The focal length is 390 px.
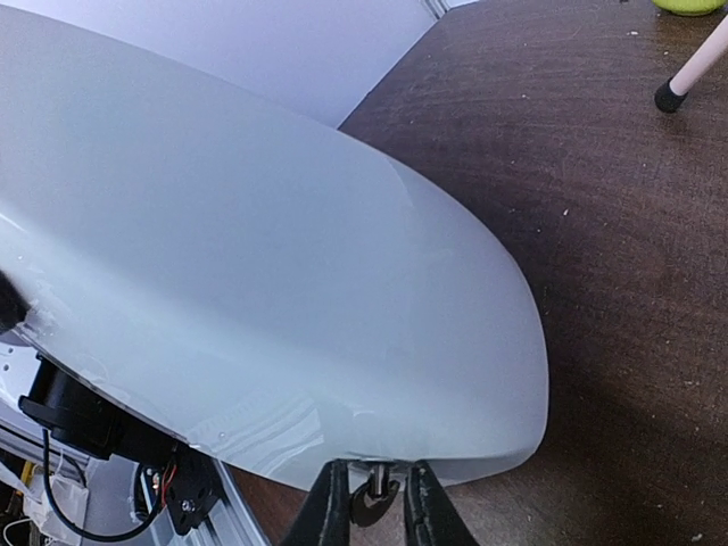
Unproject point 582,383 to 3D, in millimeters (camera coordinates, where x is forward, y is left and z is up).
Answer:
(162, -103, -55)

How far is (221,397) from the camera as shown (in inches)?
2.81

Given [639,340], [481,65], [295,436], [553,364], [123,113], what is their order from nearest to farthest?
[123,113]
[295,436]
[639,340]
[553,364]
[481,65]

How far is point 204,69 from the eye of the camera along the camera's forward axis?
435 millimetres

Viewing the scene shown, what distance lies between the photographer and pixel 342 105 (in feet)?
1.84

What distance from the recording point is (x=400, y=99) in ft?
1.48

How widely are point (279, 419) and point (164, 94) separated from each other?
0.240 ft

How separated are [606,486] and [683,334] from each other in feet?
0.26

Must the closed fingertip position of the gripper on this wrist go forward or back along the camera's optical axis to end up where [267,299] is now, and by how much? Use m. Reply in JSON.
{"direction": "back", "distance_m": 0.029}

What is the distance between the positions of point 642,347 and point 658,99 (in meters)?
0.18

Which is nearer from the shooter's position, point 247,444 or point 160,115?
point 160,115

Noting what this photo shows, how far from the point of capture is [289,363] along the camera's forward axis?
0.06 m

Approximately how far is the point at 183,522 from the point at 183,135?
32.4cm

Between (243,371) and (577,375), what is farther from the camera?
(577,375)

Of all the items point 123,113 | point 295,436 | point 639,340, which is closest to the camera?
point 123,113

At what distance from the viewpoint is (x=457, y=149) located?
32.3 cm

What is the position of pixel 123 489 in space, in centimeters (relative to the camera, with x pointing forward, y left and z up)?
(34.4, 29.4, -26.2)

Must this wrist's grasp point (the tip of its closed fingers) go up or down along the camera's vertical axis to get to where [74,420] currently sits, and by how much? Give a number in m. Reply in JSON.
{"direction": "down", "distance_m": 0.061}

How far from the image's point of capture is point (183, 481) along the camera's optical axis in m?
0.28

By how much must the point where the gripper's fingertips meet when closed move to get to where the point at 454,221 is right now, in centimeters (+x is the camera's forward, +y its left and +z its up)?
(1.2, -2.2, 6.8)

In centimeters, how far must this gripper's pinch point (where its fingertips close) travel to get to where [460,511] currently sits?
10.4

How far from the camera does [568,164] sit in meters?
0.24

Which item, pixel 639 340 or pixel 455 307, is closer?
pixel 455 307

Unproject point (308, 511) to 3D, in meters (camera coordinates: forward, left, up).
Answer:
(0.067, 0.012, -0.049)

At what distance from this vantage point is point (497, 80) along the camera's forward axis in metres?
0.35

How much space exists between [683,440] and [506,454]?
0.11 meters

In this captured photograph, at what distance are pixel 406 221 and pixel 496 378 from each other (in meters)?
0.04
